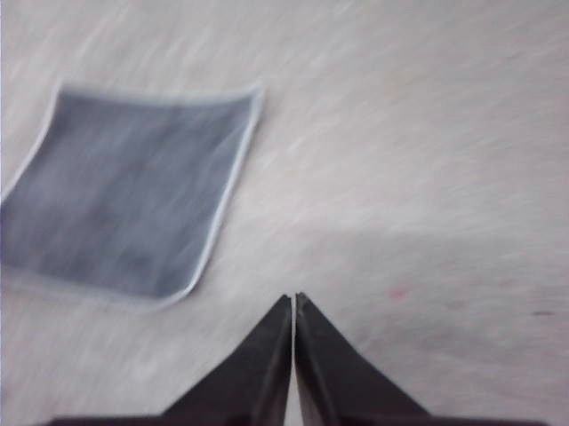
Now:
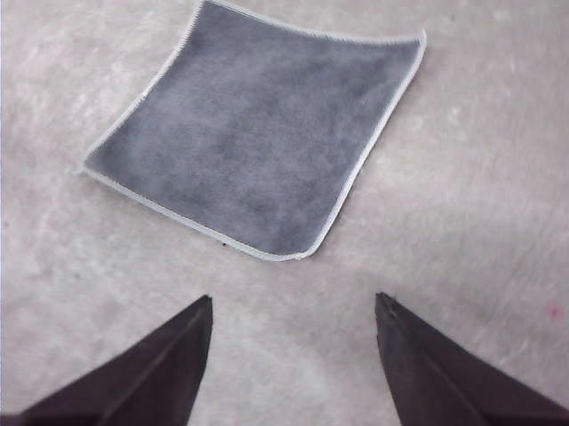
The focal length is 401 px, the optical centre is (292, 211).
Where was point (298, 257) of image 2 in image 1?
[178, 299]
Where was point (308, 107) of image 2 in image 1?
[171, 165]
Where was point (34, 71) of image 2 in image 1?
out of view
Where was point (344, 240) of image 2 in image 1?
[218, 275]
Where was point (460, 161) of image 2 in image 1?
[305, 186]
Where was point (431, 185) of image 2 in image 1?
[284, 210]
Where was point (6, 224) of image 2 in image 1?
out of view
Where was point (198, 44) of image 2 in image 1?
[61, 128]
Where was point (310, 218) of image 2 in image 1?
[185, 264]
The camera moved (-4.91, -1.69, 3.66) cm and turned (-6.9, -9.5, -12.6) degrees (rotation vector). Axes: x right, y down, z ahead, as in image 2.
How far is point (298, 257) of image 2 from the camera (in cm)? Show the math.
Same point in image 1: (178, 299)
Lens distortion: small
Corrected for the turn = (178, 299) rotated by (6.9, 9.5, 12.6) degrees = (238, 229)
Parallax in x = 238 − 298 = -60 px
Pixels from centre = 238 − 292 = -54 px
Depth = (focal length × move right − pixels from centre × move ahead) ÷ parallax = (401 × (-4.91) − (-54) × 3.66) ÷ (-60) = (-1968.91 − (-197.64)) ÷ (-60) = -1771.27 ÷ (-60) = 29.5 cm
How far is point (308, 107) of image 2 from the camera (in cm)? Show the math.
Same point in image 1: (171, 165)
Lens distortion: small
Corrected for the turn = (171, 165) rotated by (6.9, 9.5, 12.6) degrees = (256, 100)
Parallax in x = 256 − 308 = -52 px
Pixels from centre = 256 − 292 = -36 px
Depth = (focal length × move right − pixels from centre × move ahead) ÷ parallax = (401 × (-4.91) − (-36) × 3.66) ÷ (-52) = (-1968.91 − (-131.76)) ÷ (-52) = -1837.15 ÷ (-52) = 35.3 cm
